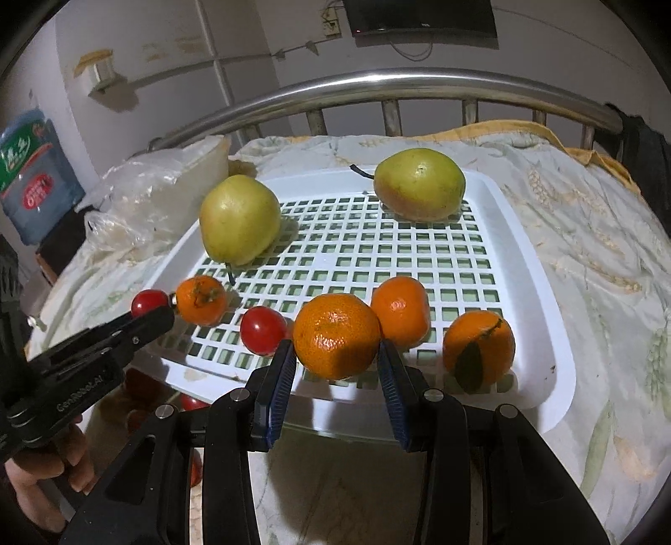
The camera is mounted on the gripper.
Looking through the camera, the white perforated plastic tray at (339, 241) is about 0.220 m away.
The orange at (336, 330) is approximately 0.039 m in width.
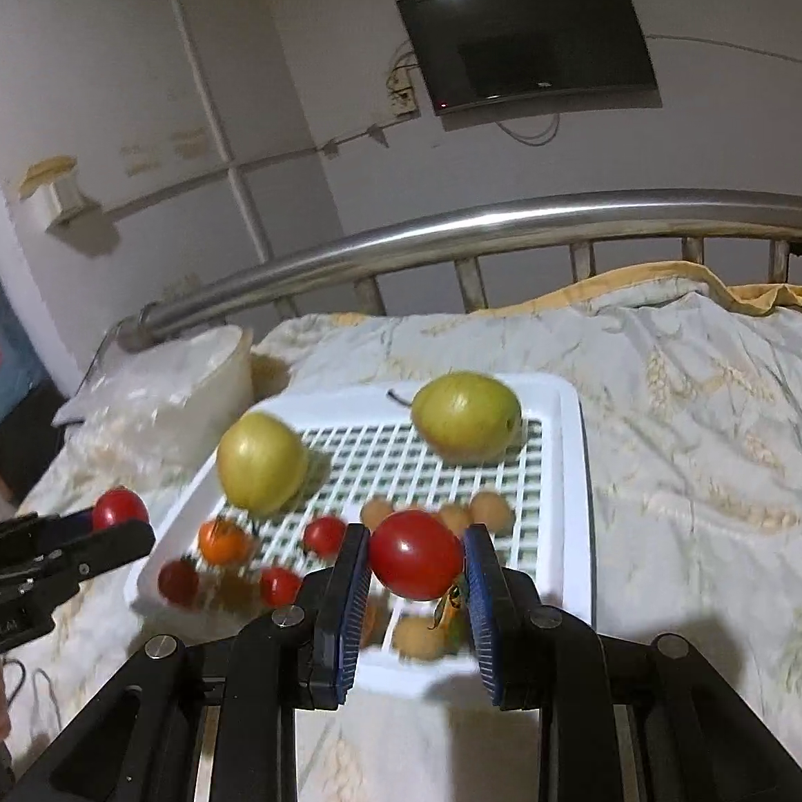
Looking through the camera, the white slotted tray at (359, 435) is about 0.373 m away.
The small round red tomato at (416, 556) is approximately 0.026 m in width.
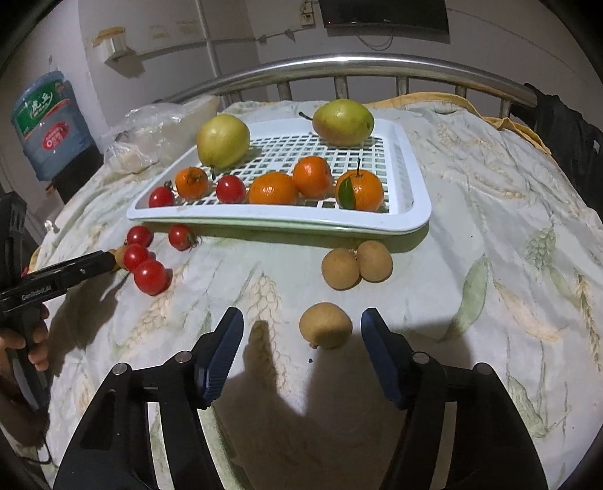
Looking through the camera, the white perforated plastic tray at (281, 141) is about 0.321 m away.
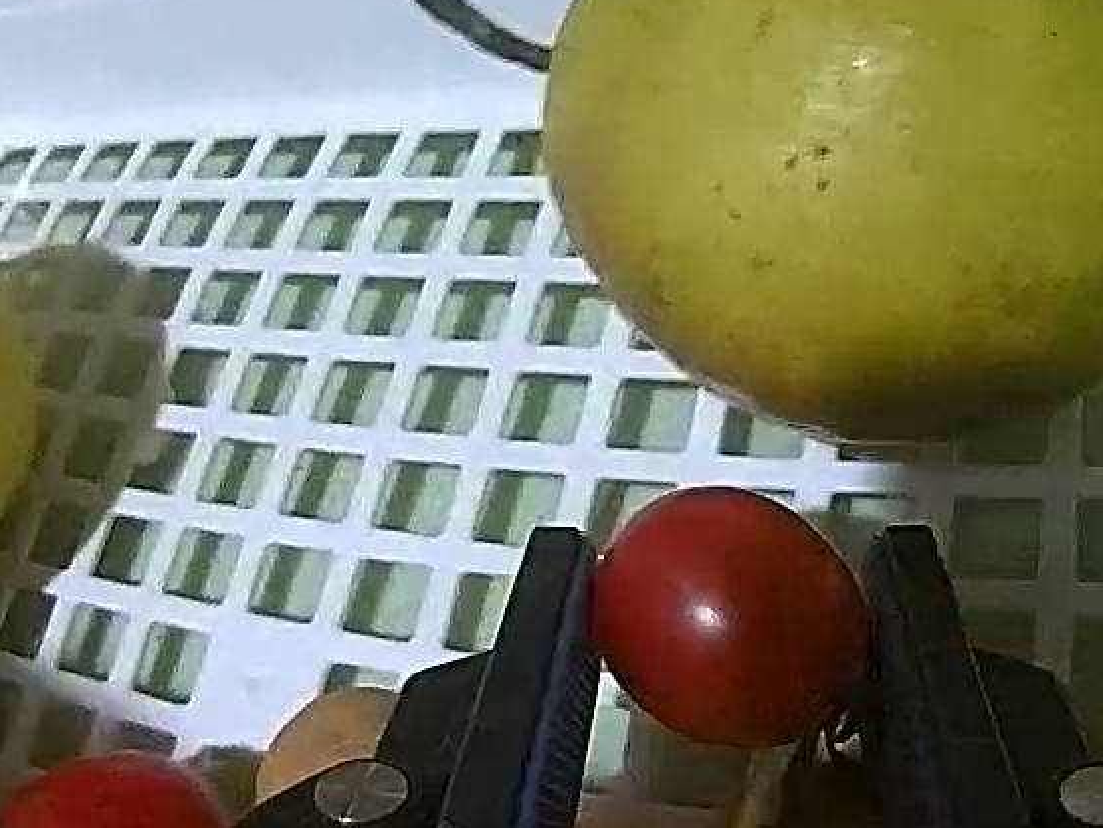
Looking through the camera, the small round red tomato at (729, 622) is about 0.105 m away.
